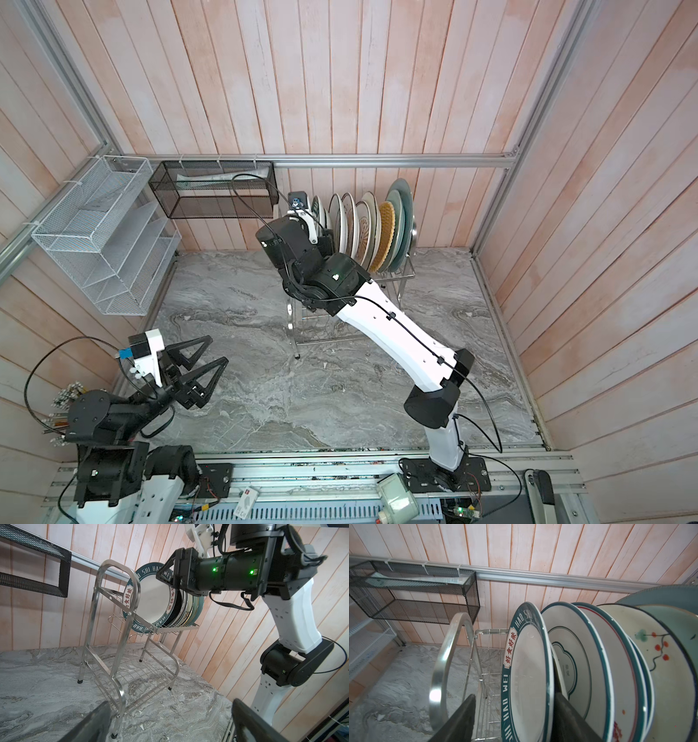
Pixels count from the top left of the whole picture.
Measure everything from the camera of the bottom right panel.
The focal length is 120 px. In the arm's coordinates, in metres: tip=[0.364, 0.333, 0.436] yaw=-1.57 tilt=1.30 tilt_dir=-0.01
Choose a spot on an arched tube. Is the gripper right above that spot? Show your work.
Arched tube: at (443, 659)
Going straight down, the gripper lands at: (510, 737)
Error right in the picture ≈ -0.076 m
Error up in the picture ≈ 0.044 m
Picture right, in the arm's axes = (cos(yaw), sin(yaw)) = (cos(-1.57), sin(-1.57)) = (0.001, -1.000)
Picture up, in the arm's axes = (-sin(yaw), cos(yaw)) = (1.000, 0.001)
Move = error right · picture right + error up · picture up = -0.076 · (0.001, -1.000) + 0.044 · (1.000, 0.001) = (0.044, 0.076) m
New position = tip + move = (0.364, 0.333) + (0.044, 0.076) = (0.408, 0.409) m
Length of the move = √(0.044² + 0.076²) = 0.088 m
Lined up (within 0.02 m)? 0.088 ≥ 0.02, so no
